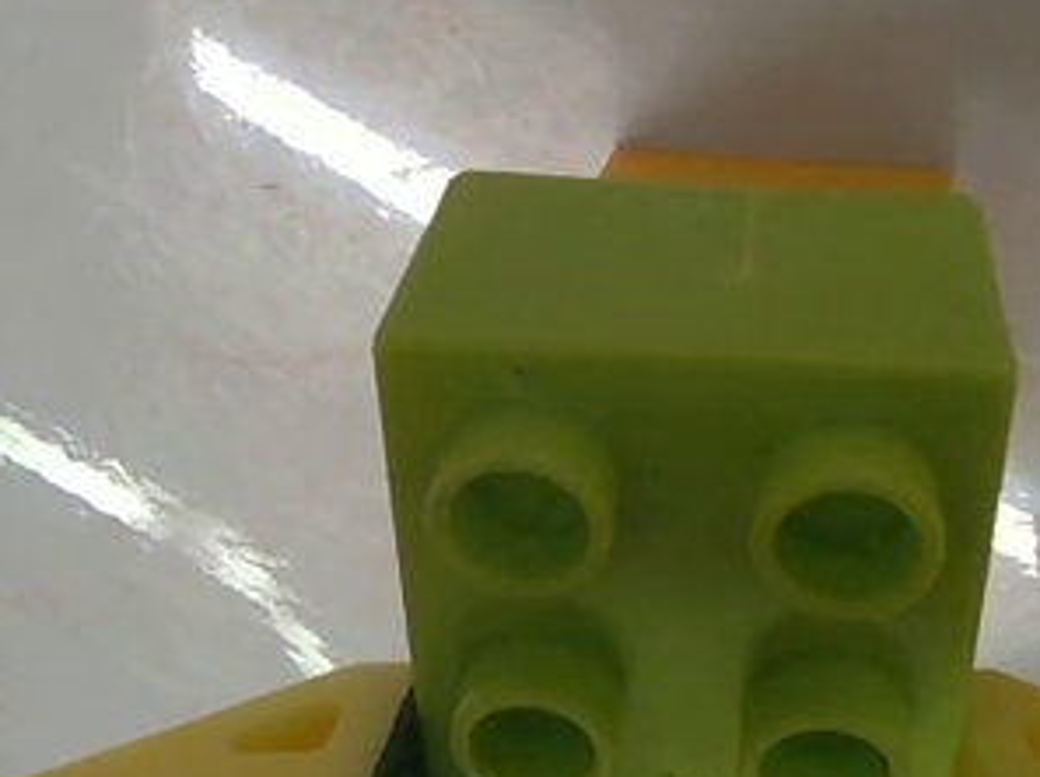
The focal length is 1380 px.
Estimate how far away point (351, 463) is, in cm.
15.3
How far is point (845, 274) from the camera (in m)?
0.074
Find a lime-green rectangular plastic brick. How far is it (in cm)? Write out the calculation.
Position in the image: (695, 425)
Edge pixels: (411, 624), (975, 624)
Apparent size = 975 - 411 = 564 px
True size ≈ 3.1 cm
Depth = focal length · true size / apparent size = 1380 · 3.1 / 564 = 7.6 cm
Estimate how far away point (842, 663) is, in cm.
7.5
